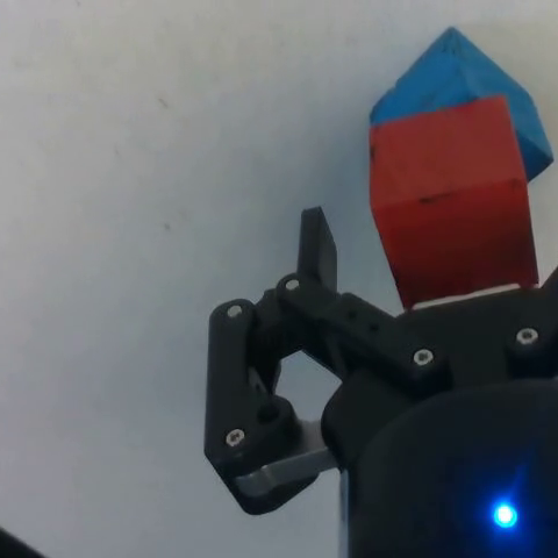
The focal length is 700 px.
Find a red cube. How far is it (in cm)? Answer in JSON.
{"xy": [448, 180], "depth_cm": 22.0}
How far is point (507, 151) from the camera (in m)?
0.222
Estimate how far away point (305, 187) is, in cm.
33.5
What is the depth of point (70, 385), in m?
0.440
